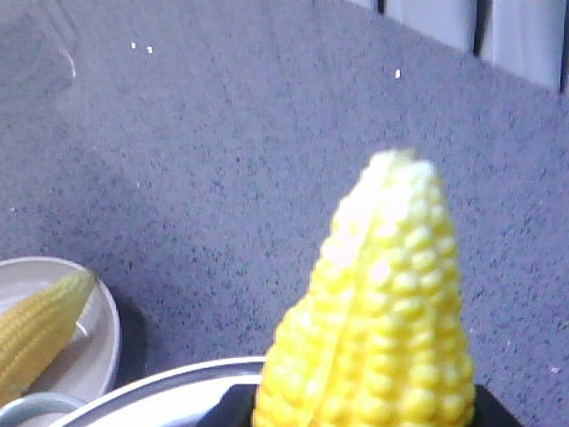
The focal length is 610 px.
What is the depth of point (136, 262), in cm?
45.6
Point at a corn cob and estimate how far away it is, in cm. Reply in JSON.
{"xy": [364, 410], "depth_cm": 9.0}
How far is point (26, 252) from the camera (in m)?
0.483
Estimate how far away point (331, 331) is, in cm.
9.3
